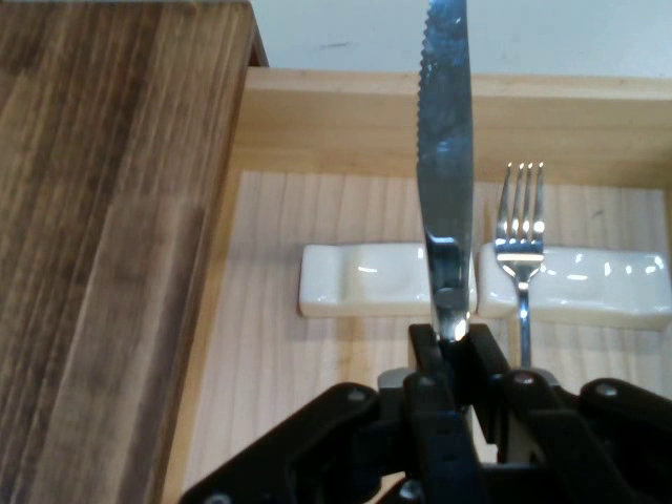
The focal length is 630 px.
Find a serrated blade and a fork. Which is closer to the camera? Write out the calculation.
Serrated blade: at (444, 102), depth: about 16.2 cm
Fork: at (519, 242), depth: about 37.4 cm
Comparison: 16.2 < 37.4
Closer: serrated blade
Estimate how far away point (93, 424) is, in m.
0.267
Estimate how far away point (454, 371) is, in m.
0.170
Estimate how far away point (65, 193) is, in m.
0.314
